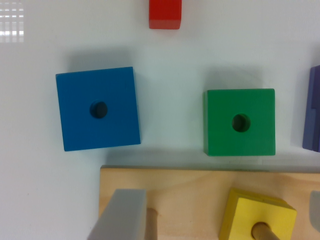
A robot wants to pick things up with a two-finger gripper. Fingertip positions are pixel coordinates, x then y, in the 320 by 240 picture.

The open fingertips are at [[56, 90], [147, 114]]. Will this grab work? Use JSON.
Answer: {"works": true}

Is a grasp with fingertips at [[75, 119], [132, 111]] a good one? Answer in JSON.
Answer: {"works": false, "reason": "too_narrow"}

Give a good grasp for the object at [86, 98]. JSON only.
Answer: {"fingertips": [[56, 114], [149, 104]]}

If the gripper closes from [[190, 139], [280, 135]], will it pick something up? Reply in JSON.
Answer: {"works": true}

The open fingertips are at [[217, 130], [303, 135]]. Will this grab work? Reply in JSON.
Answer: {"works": false, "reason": "finger_hits_object"}

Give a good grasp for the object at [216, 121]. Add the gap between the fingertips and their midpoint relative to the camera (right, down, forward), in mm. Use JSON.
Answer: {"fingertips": [[192, 122], [278, 121]], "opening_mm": 82, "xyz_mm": [72, 3, 297]}

